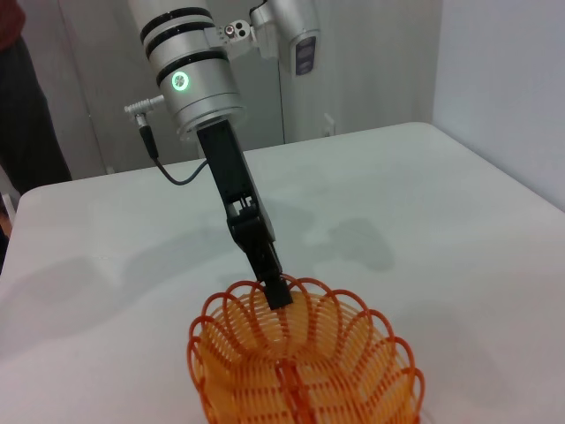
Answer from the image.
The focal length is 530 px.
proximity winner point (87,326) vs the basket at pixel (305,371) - The basket at pixel (305,371).
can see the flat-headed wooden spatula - Nope.
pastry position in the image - No pastry in this image.
